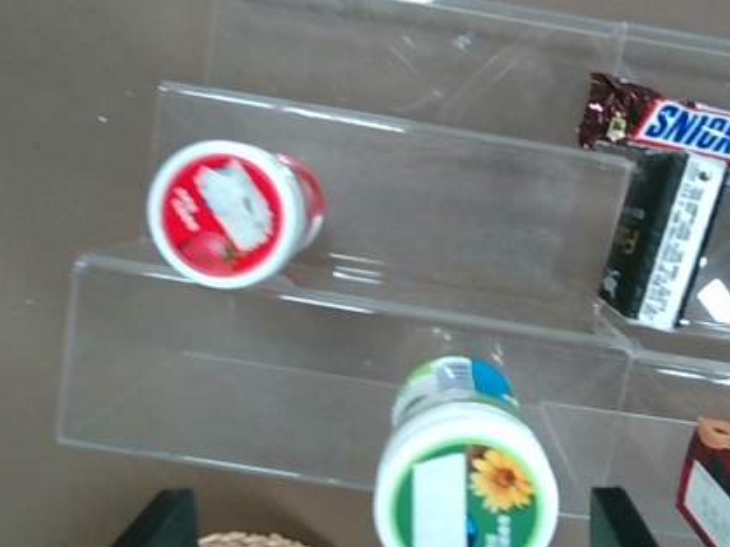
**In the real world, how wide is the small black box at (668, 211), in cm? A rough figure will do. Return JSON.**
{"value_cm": 4}

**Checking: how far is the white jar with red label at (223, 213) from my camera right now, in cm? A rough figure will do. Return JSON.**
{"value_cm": 25}

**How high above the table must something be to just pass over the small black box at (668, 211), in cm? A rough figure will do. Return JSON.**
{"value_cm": 14}

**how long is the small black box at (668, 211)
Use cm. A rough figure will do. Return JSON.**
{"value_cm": 7}

